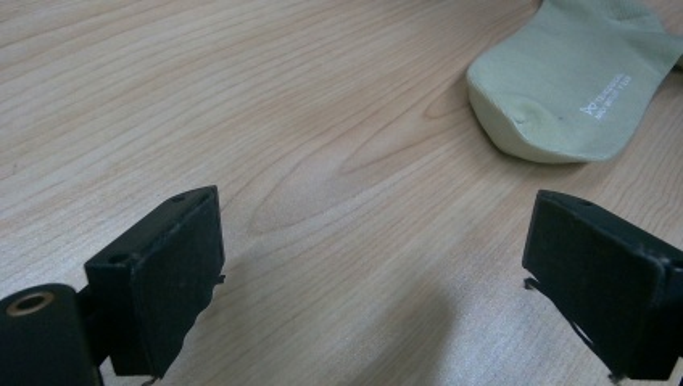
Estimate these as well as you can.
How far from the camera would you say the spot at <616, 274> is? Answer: 66mm or so.
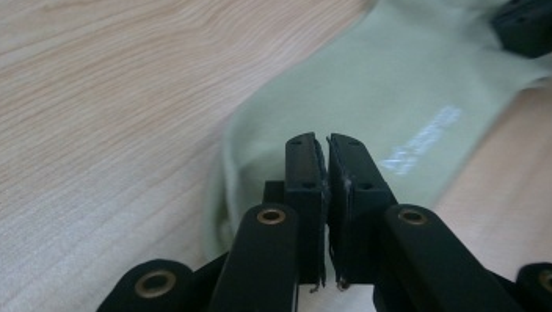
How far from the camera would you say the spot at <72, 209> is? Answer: 125mm or so.
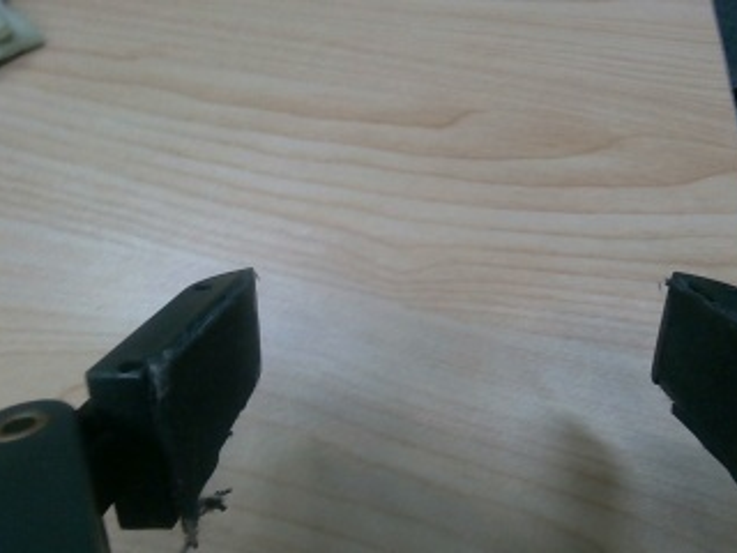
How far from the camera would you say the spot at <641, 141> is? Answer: 169mm or so.
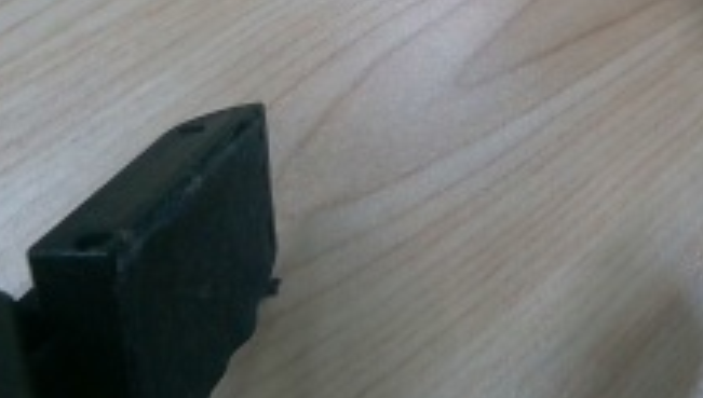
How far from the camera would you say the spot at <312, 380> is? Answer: 105mm or so.
